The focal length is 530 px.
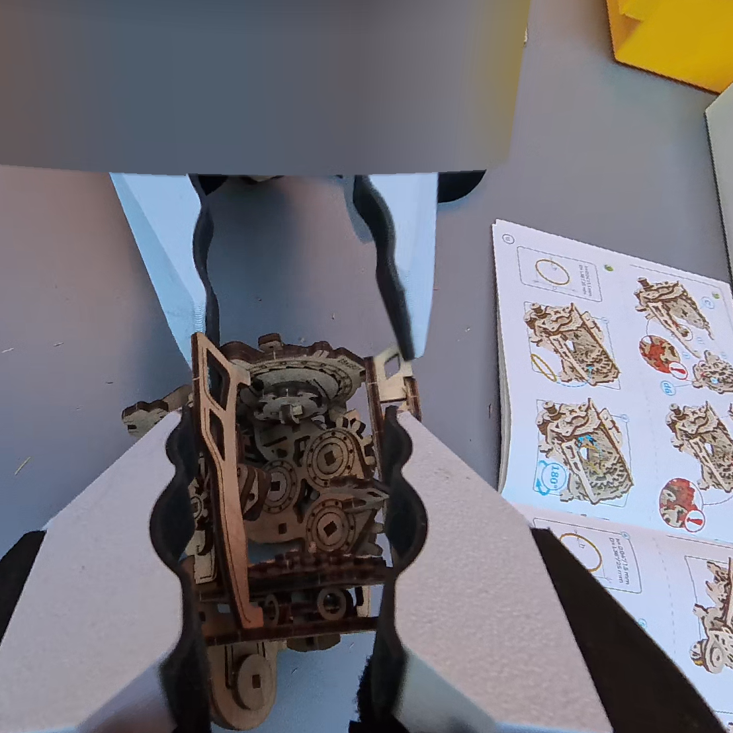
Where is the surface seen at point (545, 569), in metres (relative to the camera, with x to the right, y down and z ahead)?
(0.028, 0.033, 0.084)

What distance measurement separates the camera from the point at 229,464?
128 mm

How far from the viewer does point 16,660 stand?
59 millimetres

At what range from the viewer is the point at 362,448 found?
0.15 m

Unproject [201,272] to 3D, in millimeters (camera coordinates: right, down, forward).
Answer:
(-46, -24, 147)

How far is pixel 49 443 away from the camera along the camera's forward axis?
17.9cm

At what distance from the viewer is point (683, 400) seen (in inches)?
10.87

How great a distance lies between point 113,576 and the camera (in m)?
0.07

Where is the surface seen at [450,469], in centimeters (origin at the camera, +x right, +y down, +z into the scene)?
(1.6, 2.2, 10.9)

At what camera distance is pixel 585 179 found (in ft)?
1.14

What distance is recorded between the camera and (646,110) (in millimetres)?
397

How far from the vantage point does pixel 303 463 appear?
15.0cm
